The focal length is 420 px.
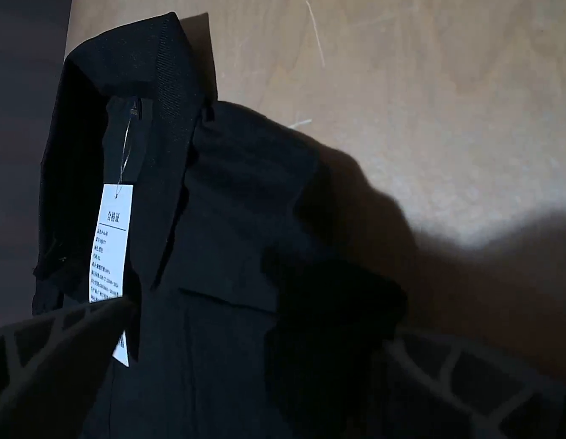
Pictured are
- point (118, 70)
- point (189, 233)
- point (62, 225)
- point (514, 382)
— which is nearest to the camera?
point (514, 382)

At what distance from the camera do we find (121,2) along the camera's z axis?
285mm

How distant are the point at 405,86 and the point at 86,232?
25.2cm

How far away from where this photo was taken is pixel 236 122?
15.3 centimetres

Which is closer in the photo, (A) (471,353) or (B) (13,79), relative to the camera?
(A) (471,353)

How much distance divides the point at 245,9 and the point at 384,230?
0.11m

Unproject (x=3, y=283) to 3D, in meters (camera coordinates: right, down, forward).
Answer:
(-0.687, 0.167, 0.930)

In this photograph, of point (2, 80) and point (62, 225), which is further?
point (2, 80)

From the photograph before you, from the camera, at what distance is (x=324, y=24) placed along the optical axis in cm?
12.7

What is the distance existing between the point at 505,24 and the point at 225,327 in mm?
132

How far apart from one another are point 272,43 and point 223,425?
145mm

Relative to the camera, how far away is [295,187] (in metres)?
0.13

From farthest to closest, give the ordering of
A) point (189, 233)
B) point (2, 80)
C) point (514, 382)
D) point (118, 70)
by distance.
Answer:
point (2, 80) → point (118, 70) → point (189, 233) → point (514, 382)

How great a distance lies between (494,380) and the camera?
0.08 metres

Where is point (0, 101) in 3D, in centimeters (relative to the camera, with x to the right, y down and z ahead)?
(-64.1, -26.4, 82.7)

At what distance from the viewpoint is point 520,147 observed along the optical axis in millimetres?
84

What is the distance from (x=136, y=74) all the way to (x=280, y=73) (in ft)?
0.40

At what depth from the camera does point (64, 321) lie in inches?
3.60

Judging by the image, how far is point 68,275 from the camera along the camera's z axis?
0.27 meters

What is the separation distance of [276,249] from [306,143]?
35mm

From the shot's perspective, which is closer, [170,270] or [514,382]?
[514,382]

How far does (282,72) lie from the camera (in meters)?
0.14

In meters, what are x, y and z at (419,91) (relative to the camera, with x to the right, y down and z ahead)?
(0.035, -0.032, 0.102)
